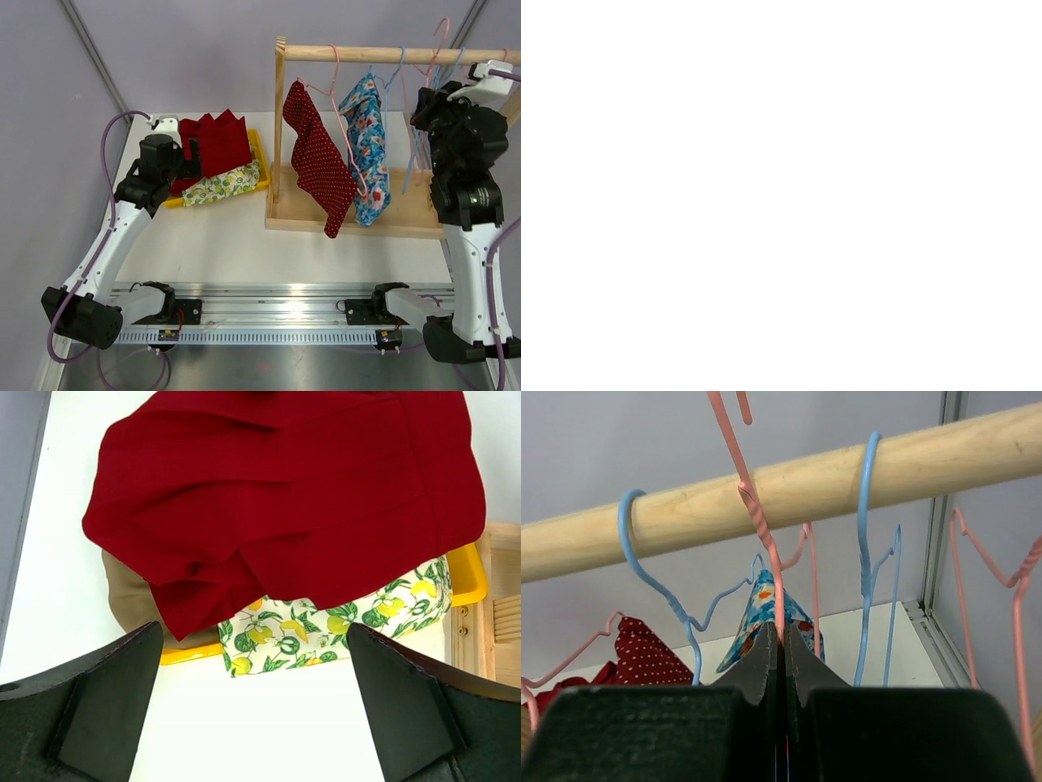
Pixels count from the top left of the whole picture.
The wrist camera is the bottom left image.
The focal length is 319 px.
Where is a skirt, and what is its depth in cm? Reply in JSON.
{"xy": [285, 496], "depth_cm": 25.1}
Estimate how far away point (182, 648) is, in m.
0.33
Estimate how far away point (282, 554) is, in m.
0.26
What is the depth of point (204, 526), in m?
0.26
